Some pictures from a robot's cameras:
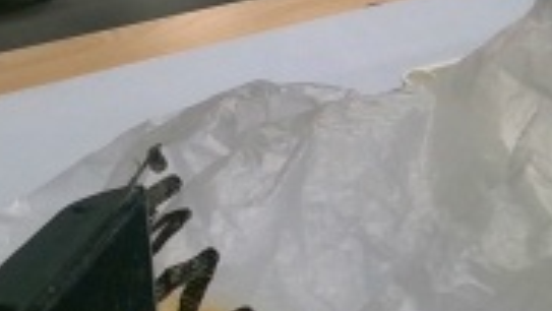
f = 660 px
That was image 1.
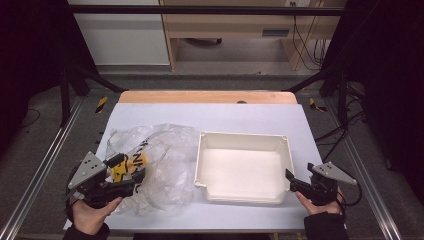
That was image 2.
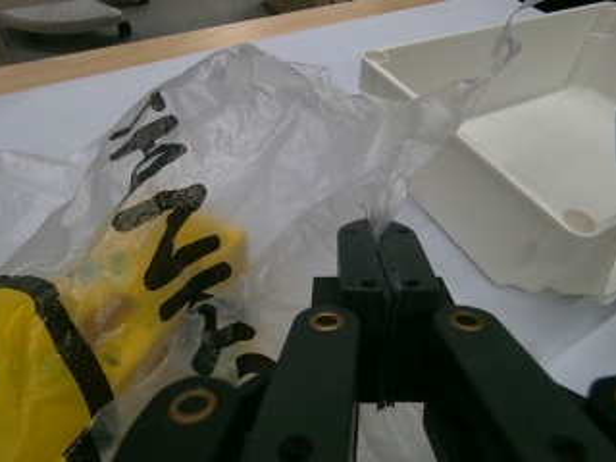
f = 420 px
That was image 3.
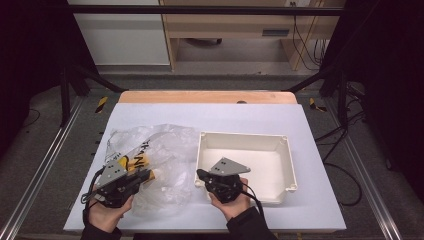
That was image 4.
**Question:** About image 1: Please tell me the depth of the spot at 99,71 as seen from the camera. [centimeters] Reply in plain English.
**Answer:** The range from the camera to the spot at 99,71 is 49.7 centimetres.

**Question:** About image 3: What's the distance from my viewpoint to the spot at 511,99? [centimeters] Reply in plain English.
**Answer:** The range from the camera to the spot at 511,99 is 38.9 centimetres.

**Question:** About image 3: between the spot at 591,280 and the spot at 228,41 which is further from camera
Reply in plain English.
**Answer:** Between the spot at 228,41 and the spot at 591,280, the one that lies farther from the camera is the spot at 228,41.

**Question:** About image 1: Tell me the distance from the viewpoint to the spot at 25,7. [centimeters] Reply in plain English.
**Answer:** The camera depth at the spot at 25,7 is 187.5 centimetres.

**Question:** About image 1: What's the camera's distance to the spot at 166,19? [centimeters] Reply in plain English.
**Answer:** From where the picture was taken, the spot at 166,19 is about 59.2 centimetres away.

